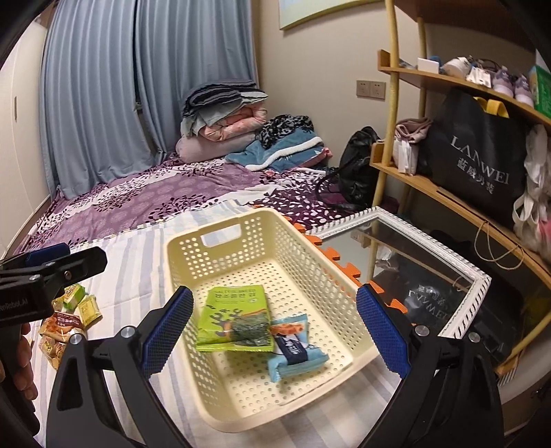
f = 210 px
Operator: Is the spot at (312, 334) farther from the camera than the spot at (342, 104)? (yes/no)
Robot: no
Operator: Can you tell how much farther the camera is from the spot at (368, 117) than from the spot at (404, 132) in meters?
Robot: 0.350 metres
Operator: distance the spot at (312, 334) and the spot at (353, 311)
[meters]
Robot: 0.085 metres
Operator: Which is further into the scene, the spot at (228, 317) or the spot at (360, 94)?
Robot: the spot at (360, 94)
